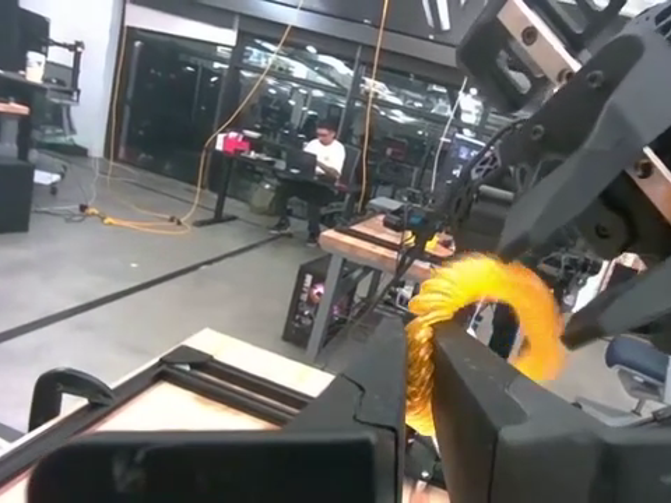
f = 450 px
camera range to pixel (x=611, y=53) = 13cm
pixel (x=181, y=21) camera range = 500cm
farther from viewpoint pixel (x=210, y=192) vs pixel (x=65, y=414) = pixel (x=210, y=192)
